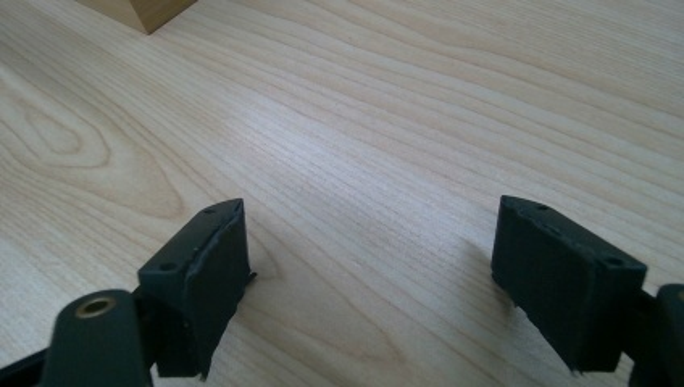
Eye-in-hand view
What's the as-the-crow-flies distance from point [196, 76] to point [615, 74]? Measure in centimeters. 17.3 centimeters
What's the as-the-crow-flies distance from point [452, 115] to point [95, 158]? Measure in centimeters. 13.1 centimeters
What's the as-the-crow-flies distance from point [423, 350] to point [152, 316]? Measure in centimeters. 6.7 centimeters
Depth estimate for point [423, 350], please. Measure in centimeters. 9.3 centimeters
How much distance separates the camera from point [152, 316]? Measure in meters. 0.058 meters
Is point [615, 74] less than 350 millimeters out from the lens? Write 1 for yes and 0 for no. 1
